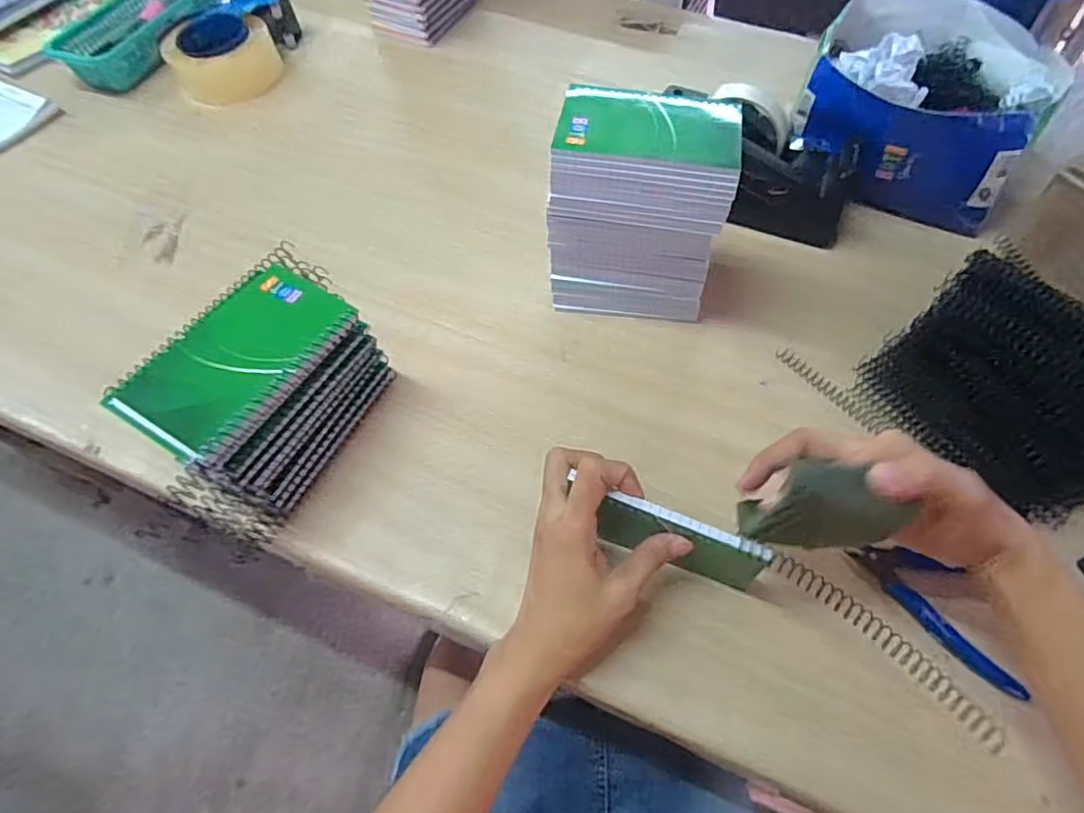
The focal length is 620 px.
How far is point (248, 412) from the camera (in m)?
0.398
